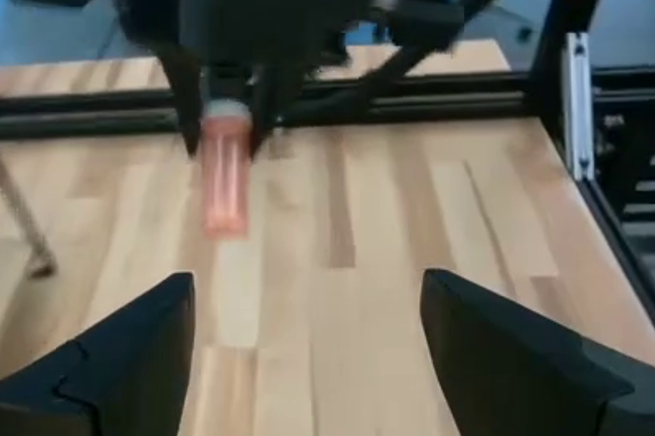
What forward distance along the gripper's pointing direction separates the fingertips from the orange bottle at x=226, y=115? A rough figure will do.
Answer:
16 centimeters
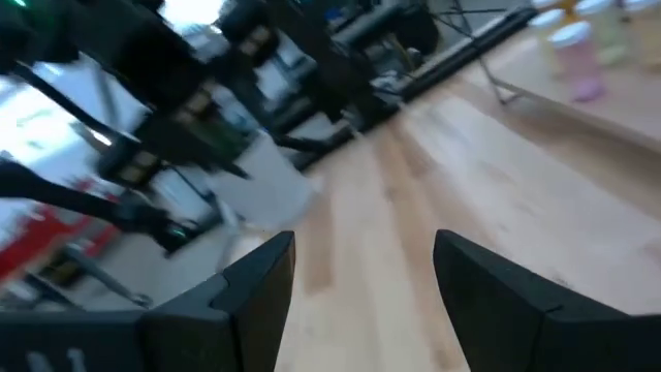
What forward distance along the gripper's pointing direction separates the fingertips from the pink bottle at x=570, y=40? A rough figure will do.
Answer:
19 centimeters
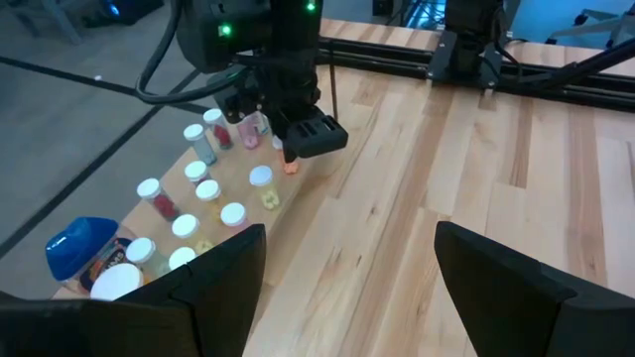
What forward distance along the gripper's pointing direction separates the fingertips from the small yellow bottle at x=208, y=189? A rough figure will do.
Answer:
25 centimeters
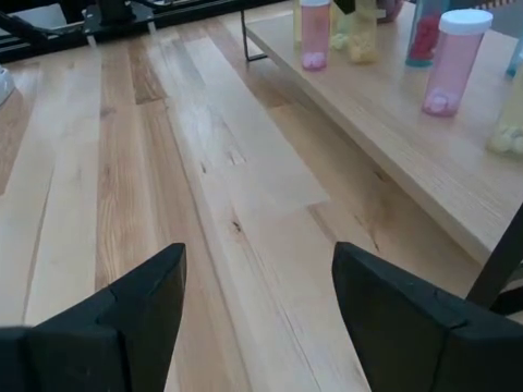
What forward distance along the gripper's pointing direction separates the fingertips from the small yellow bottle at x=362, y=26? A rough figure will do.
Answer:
24 centimeters
